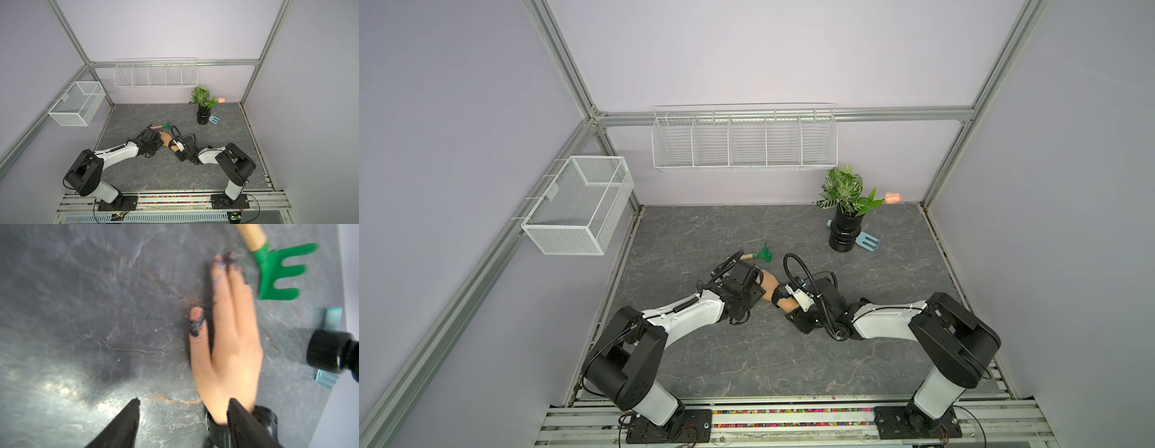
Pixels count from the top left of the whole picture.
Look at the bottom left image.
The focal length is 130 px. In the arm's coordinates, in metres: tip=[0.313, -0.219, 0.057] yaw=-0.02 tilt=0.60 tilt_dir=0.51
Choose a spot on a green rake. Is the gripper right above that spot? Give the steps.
Green rake: at (279, 272)
Spot straight below the gripper: (161, 380)
Error right in the image ≈ 0.163 m
Error up in the image ≈ 0.112 m
Image right, in the arm's axes = (cos(yaw), sin(yaw)) = (cos(-0.02), sin(-0.02)) = (1.000, -0.020)
Image up, in the arm's axes = (-sin(yaw), cos(yaw)) = (0.020, 1.000)
Move = error right × image right + error up × image up = 0.163 × (1.000, -0.020) + 0.112 × (0.020, 1.000) = (0.165, 0.109) m
Target = tip + move = (0.313, -0.219) + (0.165, 0.109) = (0.478, -0.110) m
Distance to move = √(0.165² + 0.109²) = 0.198 m
Lined up (within 0.02 m)? 0.198 ≥ 0.02, so no
